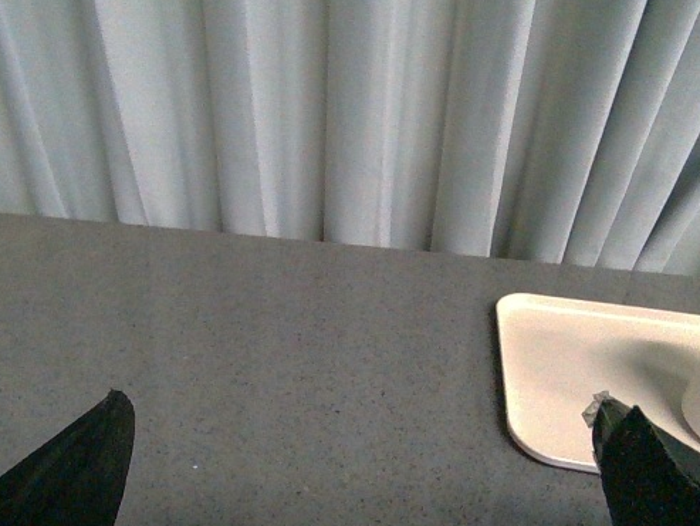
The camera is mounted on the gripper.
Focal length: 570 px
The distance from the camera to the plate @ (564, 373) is 51 centimeters.
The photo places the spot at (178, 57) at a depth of 64 centimeters.
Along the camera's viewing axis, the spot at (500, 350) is 53 centimeters out.
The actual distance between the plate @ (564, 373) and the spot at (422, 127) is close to 32 centimeters.
